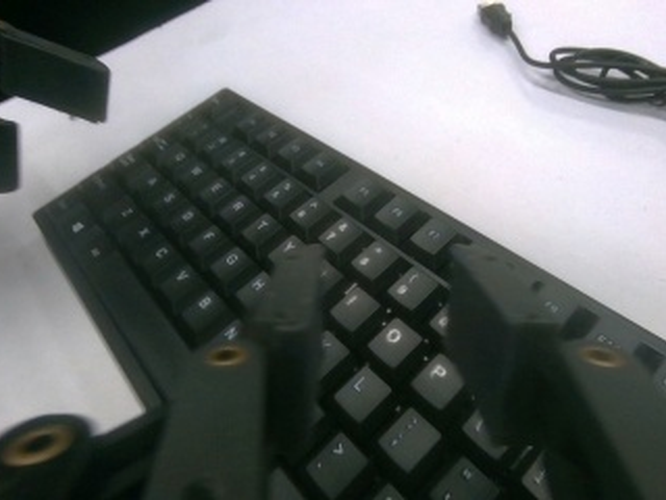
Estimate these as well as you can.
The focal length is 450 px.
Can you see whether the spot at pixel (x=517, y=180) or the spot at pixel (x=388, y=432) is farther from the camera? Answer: the spot at pixel (x=517, y=180)
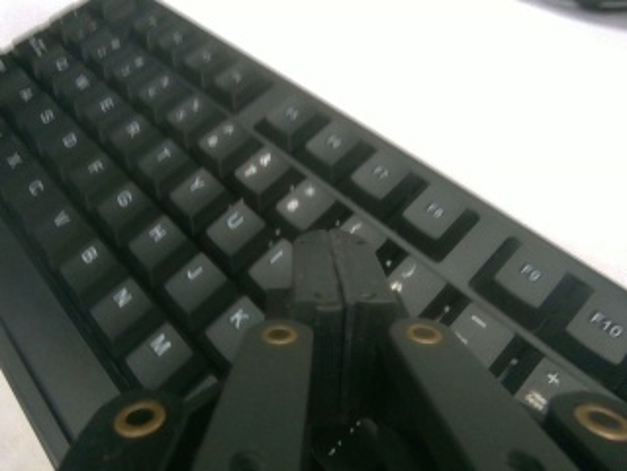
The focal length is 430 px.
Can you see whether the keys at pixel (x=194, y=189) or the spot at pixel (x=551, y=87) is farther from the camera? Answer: the spot at pixel (x=551, y=87)
